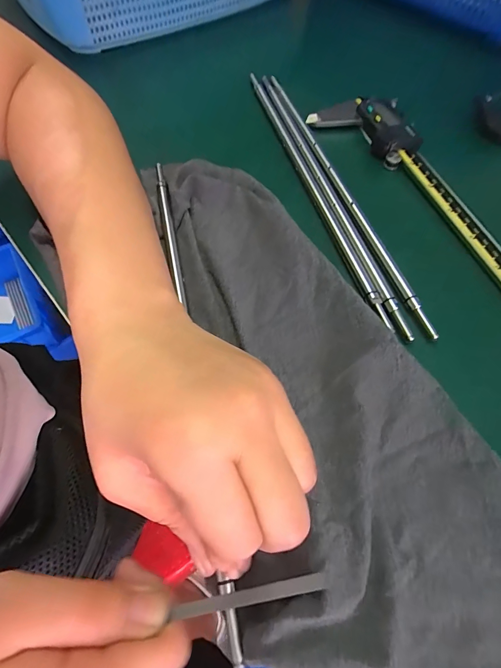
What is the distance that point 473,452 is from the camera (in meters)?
0.16

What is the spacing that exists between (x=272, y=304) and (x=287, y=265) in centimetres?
2.6

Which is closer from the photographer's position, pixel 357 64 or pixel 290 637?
pixel 290 637

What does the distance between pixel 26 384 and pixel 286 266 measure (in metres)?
0.24

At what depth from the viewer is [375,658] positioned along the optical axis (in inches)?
4.74

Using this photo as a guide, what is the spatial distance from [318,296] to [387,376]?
58mm

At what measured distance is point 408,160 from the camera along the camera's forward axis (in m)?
0.26

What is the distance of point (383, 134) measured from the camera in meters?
0.26

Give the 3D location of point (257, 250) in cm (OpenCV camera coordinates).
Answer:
(0.5, -5.1, 21.0)

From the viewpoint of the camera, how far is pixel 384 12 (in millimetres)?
401

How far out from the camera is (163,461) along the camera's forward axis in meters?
0.10

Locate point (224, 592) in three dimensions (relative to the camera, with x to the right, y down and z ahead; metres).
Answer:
(-0.010, 0.101, 0.133)

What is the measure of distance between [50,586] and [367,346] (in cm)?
16.8

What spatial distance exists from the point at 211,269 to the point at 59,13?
0.29m

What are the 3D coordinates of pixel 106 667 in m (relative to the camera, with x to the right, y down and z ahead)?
(-0.050, 0.117, 0.119)

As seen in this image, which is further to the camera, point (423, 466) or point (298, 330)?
point (298, 330)

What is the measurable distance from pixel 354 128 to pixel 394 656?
0.33 meters

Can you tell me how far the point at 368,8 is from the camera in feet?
1.32

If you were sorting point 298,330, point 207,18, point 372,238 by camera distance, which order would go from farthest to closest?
point 207,18 → point 372,238 → point 298,330

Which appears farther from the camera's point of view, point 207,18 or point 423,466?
point 207,18

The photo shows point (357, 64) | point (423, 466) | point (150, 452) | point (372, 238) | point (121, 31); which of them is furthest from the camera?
point (357, 64)

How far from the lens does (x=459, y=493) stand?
0.496ft

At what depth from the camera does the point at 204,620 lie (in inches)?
21.72
